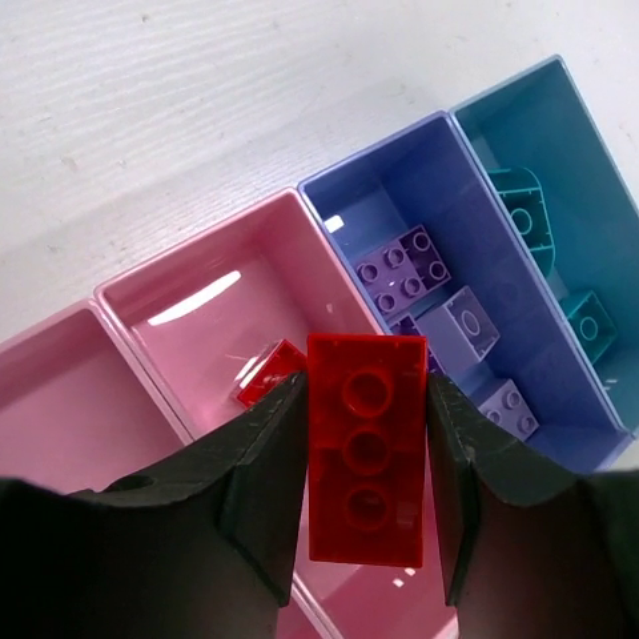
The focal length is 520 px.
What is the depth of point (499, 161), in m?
0.30
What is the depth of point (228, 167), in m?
0.24
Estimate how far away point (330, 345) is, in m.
0.14
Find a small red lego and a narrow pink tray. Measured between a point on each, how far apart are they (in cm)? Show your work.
Small red lego: pixel (366, 378), depth: about 13.4 cm
Narrow pink tray: pixel (61, 413), depth: about 20.6 cm
Offset across the image: about 12.6 cm
Depth offset = 20.6 - 13.4 = 7.2 cm
Straight-line distance = sqrt(offset across the image^2 + depth offset^2) = sqrt(12.6^2 + 7.2^2) = 14.5 cm
